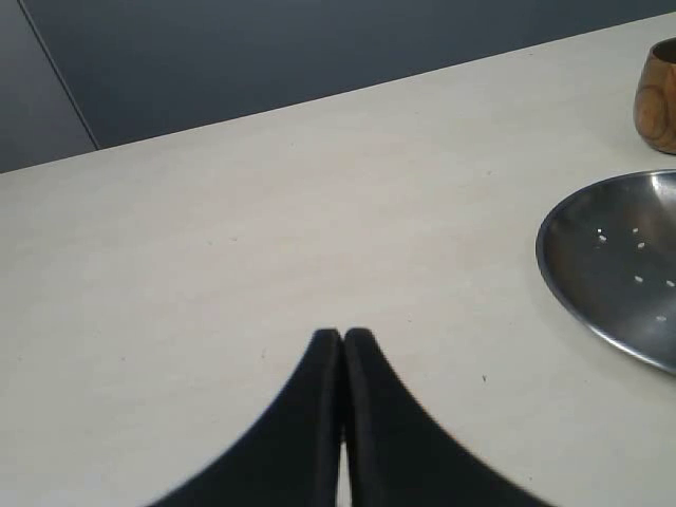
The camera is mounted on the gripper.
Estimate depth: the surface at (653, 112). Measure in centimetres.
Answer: About 41 centimetres
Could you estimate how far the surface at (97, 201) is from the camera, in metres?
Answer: About 0.54 metres
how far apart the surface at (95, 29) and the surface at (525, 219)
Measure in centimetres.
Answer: About 72 centimetres
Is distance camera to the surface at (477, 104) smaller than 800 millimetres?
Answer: Yes
